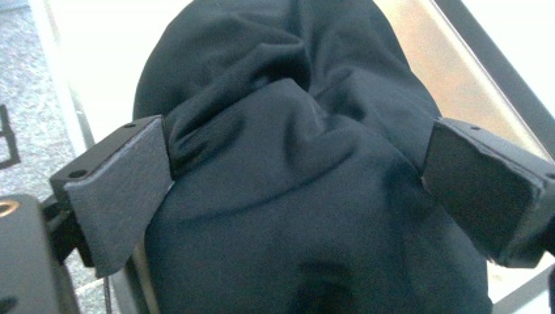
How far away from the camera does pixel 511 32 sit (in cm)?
26.3

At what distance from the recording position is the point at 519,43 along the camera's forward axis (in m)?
0.260

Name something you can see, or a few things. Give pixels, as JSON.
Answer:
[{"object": "black cloth", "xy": [308, 196]}]

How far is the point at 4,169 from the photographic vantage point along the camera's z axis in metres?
0.861

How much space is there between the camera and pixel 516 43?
25.9cm

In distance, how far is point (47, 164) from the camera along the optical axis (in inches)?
34.59

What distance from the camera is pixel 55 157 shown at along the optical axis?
888mm

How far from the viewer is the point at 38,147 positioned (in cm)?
89.3
